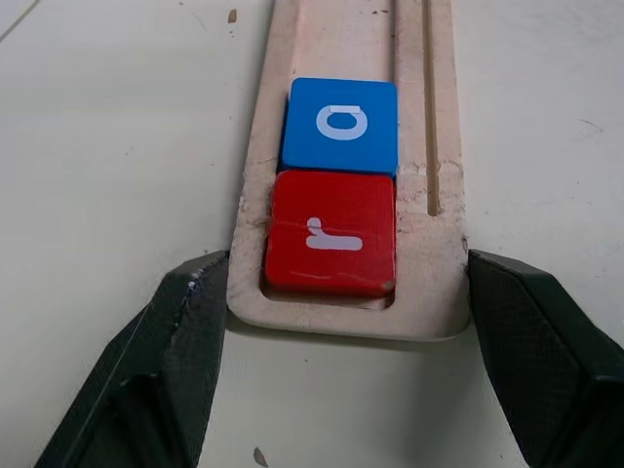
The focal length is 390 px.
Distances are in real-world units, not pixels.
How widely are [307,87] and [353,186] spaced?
0.121ft

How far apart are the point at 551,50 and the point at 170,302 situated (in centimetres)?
14.7

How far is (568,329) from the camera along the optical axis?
0.064m

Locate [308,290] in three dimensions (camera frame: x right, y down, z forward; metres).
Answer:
(-0.001, 0.013, 0.091)

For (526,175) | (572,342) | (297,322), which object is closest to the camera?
(572,342)

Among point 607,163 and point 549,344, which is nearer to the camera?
point 549,344

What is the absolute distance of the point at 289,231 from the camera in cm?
9.5

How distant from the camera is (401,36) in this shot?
0.419 ft

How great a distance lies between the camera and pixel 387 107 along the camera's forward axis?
11.2 cm

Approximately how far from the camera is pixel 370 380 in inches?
3.65

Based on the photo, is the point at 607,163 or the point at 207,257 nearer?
the point at 207,257

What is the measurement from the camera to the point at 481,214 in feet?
0.352

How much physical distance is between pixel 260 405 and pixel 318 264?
0.036 m

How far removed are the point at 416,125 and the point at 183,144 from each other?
0.233 ft

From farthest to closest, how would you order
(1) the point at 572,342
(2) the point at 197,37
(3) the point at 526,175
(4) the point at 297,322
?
1. (2) the point at 197,37
2. (3) the point at 526,175
3. (4) the point at 297,322
4. (1) the point at 572,342

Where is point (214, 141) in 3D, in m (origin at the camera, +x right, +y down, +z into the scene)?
(-0.031, -0.030, 0.121)

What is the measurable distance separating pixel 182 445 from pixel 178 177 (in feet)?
0.246

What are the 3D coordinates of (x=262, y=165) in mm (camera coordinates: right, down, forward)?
(-14, -20, 108)

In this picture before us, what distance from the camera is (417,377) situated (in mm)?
92

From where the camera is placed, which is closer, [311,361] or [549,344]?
[549,344]

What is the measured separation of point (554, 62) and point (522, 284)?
9.9cm

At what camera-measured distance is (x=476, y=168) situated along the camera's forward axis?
11.4cm

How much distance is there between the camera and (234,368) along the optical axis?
94 mm
